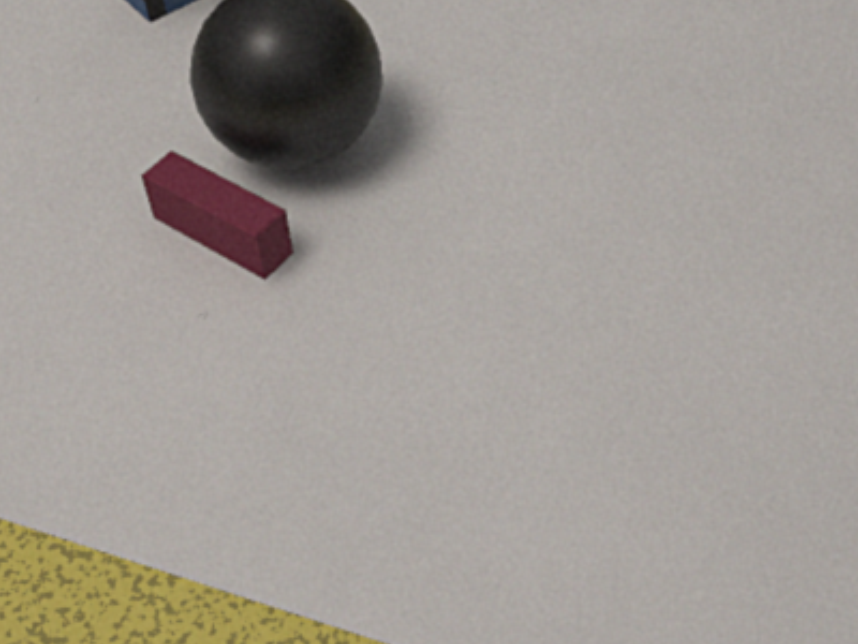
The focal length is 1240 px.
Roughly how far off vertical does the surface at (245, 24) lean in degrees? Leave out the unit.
66
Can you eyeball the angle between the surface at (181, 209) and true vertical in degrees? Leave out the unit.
1
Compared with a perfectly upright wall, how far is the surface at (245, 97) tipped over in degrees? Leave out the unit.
26
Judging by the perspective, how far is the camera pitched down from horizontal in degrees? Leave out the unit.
52
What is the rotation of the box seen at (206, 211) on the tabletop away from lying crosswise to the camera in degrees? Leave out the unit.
36
